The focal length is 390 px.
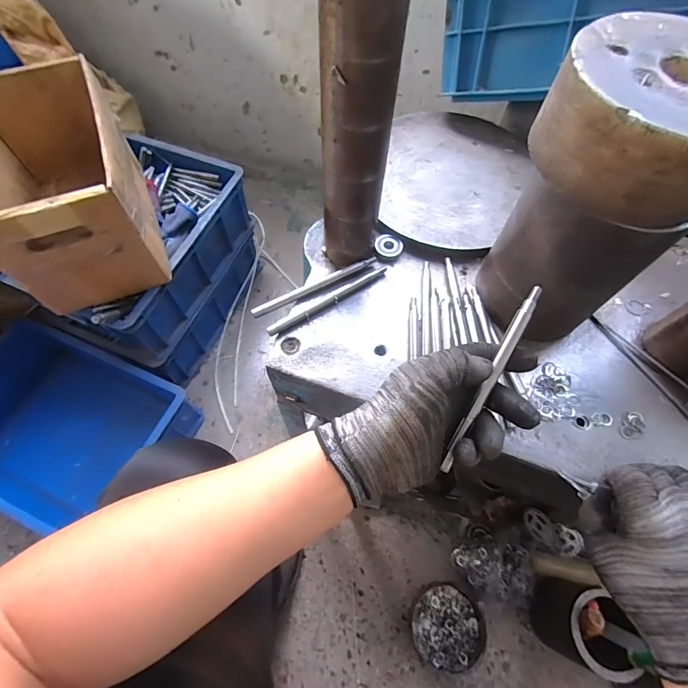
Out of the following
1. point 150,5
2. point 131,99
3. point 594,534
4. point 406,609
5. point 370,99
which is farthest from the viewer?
point 131,99

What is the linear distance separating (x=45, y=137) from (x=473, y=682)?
1.174 meters

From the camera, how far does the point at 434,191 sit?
533 mm

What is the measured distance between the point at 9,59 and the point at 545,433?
1.170 meters

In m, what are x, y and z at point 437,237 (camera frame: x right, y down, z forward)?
(0.118, -0.135, 0.497)

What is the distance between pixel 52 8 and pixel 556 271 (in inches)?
53.08

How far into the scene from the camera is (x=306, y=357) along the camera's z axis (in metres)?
0.440

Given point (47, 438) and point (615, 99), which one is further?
point (47, 438)

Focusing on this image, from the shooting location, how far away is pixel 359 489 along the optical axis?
0.905ft

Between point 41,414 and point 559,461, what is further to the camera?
point 41,414

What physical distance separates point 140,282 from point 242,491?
19.41 inches

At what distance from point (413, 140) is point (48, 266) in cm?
55.1

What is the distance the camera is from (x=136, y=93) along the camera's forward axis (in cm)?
114.2

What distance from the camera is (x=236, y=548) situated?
26.2cm

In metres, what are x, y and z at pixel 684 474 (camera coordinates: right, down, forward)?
(0.293, 0.113, 0.338)

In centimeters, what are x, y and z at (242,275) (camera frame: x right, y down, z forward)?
(-23.8, -16.1, 92.2)

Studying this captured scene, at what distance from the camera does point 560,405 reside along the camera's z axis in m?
0.421

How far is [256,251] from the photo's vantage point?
3.076 ft

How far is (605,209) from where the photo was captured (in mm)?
290

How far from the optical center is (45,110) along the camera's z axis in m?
0.641

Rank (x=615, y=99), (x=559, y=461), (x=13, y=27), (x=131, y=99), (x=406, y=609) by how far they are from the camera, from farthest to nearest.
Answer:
(x=131, y=99)
(x=13, y=27)
(x=406, y=609)
(x=559, y=461)
(x=615, y=99)

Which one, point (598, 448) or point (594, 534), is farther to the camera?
point (598, 448)

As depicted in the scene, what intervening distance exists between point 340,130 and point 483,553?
2.295ft
